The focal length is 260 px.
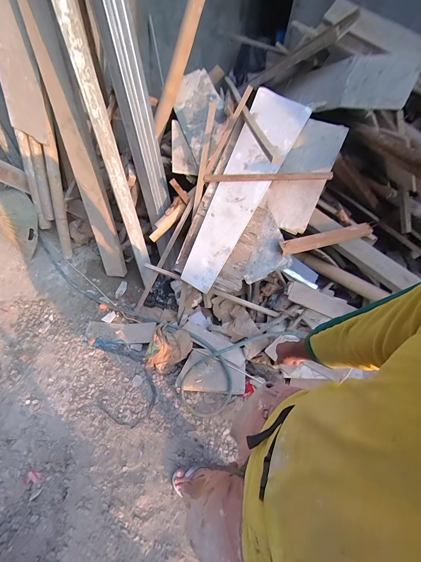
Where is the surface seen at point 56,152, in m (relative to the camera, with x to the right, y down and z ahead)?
(-0.748, -0.625, 1.274)

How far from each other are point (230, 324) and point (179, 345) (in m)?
0.282

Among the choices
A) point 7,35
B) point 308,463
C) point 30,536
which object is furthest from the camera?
point 7,35

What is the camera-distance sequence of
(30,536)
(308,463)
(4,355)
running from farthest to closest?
(4,355), (30,536), (308,463)

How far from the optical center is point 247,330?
1.315 metres

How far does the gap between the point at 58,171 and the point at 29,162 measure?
147 mm

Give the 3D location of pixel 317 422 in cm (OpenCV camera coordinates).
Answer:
(13.2, 17.4, 32.3)

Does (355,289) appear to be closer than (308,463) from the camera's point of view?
No

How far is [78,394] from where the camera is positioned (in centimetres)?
121.7

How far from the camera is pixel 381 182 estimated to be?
116.7 cm

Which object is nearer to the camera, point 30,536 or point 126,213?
point 30,536

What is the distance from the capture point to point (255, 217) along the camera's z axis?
116.7 centimetres

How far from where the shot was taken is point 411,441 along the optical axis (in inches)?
7.62

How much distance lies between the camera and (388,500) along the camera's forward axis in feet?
0.643

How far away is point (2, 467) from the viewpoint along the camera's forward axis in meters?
1.014

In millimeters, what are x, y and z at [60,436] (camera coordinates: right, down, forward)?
(-628, 652, 1102)

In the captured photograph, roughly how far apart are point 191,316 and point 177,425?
52.9 cm

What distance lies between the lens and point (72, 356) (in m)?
1.319

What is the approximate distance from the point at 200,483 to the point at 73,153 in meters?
1.352

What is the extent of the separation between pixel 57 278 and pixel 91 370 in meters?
0.615

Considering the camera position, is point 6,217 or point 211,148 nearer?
point 211,148

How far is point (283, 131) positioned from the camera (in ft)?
3.751

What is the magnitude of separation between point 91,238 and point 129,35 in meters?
1.042
